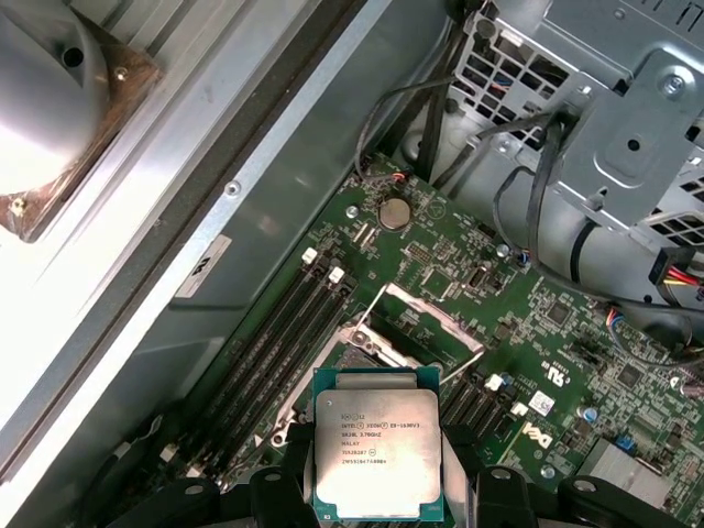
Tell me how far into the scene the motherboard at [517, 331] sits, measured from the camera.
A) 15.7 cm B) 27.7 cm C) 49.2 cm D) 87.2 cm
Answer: B) 27.7 cm
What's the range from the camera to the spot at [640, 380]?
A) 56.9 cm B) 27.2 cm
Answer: B) 27.2 cm
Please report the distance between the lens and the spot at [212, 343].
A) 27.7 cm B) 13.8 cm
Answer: A) 27.7 cm
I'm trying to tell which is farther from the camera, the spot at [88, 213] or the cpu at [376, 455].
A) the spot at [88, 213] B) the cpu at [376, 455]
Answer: A) the spot at [88, 213]
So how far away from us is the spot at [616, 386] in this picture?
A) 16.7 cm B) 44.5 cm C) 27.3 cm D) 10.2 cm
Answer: C) 27.3 cm
